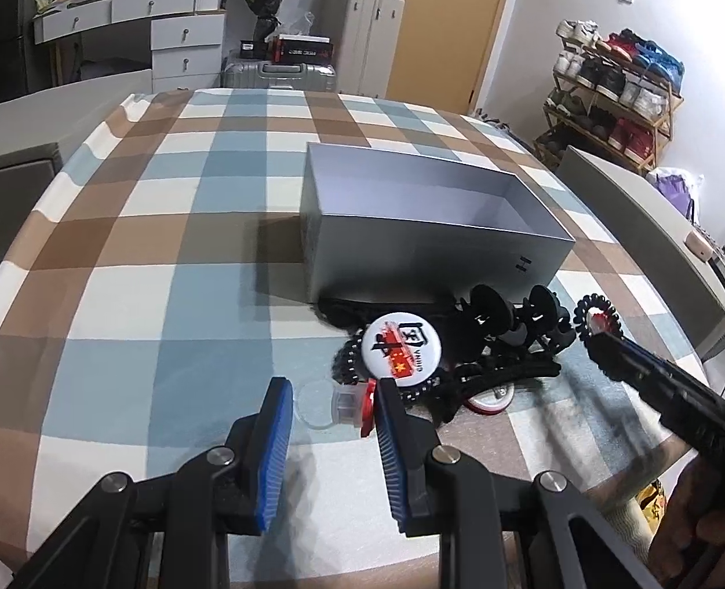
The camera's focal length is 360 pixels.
Point (x=436, y=186) vs point (x=316, y=132), which is nearer the lens? Answer in a sentence.

In the depth comparison of point (x=436, y=186) and point (x=316, y=132), the closer one is point (x=436, y=186).

How far is point (x=316, y=132) away from point (x=235, y=79)? (Unit: inches) Answer in a sentence.

From point (x=316, y=132) to point (x=235, y=79) it is 44 in.

What's the z-distance of point (x=230, y=26) from the camera? (Unit: inches) Answer in a sentence.

The distance from the camera to point (x=230, y=26) is 57 in.

Point (x=235, y=79) is further than point (x=345, y=187) by how much? (Unit: inches) Answer in a sentence.

Behind point (x=345, y=187), at a greater camera distance, sits point (x=235, y=79), by 37 in.

Find the depth of point (x=349, y=54). (Unit: inches) Answer in a sentence.

The image puts point (x=349, y=54) at a depth of 56 in.

